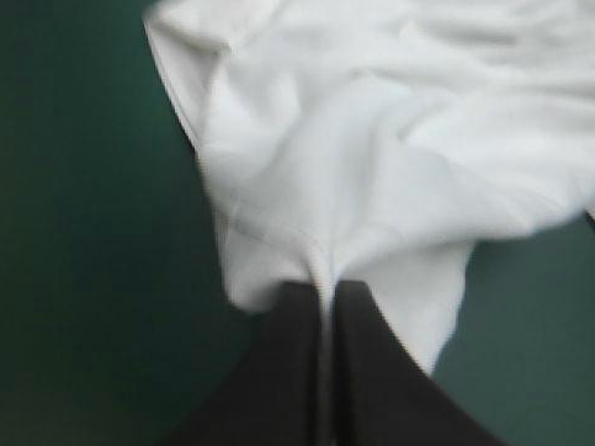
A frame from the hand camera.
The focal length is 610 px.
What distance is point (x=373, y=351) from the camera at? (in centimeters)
9.0 centimeters
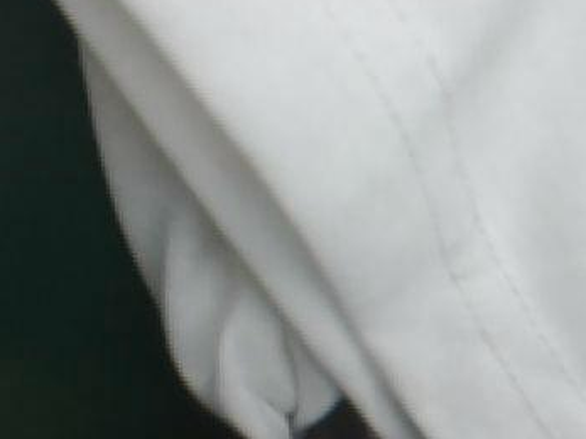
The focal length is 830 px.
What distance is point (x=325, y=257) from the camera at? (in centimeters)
9.0 centimeters
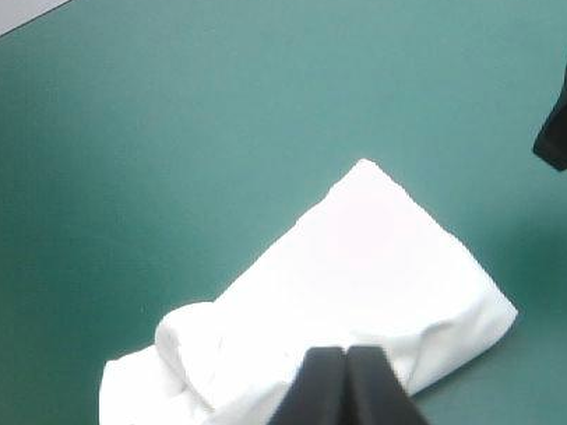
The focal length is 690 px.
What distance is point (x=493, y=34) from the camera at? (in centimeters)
55.1 centimeters
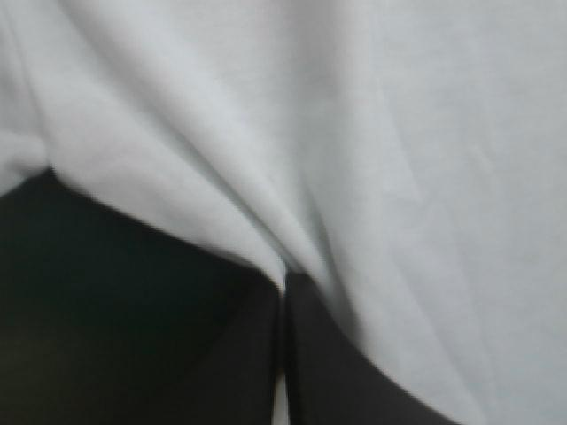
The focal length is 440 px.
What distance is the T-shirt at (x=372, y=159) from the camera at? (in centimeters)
12.0 centimeters
